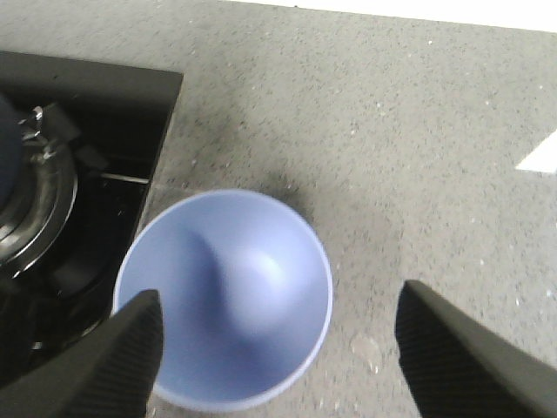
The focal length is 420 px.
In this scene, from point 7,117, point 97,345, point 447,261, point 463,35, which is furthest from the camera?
point 463,35

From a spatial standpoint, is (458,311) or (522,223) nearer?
(458,311)

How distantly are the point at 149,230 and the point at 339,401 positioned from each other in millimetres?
193

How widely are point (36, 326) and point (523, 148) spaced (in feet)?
1.499

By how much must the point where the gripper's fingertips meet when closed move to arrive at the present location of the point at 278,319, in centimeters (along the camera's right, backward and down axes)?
(-0.3, -21.7, 6.2)

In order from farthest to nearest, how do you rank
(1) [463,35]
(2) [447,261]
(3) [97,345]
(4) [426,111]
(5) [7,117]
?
1. (1) [463,35]
2. (4) [426,111]
3. (2) [447,261]
4. (5) [7,117]
5. (3) [97,345]

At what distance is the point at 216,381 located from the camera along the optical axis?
284mm

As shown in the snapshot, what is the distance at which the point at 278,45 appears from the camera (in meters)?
0.458

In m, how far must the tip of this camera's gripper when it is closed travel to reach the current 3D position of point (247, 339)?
0.231

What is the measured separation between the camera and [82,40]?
1.543 feet

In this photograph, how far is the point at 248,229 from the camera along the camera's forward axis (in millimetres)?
356

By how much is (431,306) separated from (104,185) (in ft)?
1.188

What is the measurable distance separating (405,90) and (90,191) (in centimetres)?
31.9

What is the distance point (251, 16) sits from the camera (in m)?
0.474

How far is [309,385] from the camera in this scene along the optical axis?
0.332 m

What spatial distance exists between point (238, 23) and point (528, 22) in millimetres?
308

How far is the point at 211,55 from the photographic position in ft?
1.497

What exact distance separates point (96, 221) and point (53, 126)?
0.089 metres

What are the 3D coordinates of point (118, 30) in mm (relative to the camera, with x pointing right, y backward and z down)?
(-180, -474, -186)

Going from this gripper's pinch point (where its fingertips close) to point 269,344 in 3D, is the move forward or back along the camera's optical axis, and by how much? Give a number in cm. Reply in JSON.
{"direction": "forward", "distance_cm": 20.1}

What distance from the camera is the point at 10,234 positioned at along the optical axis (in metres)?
0.367

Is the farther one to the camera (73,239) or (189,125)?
(189,125)

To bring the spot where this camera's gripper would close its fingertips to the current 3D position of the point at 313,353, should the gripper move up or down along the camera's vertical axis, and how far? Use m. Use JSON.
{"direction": "down", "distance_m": 0.064}

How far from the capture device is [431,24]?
18.12 inches

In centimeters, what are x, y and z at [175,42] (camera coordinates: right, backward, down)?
(-11.6, -46.5, -17.1)

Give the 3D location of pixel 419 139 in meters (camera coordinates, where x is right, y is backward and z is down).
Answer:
(0.132, -0.409, -0.058)

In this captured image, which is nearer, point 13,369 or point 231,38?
point 13,369
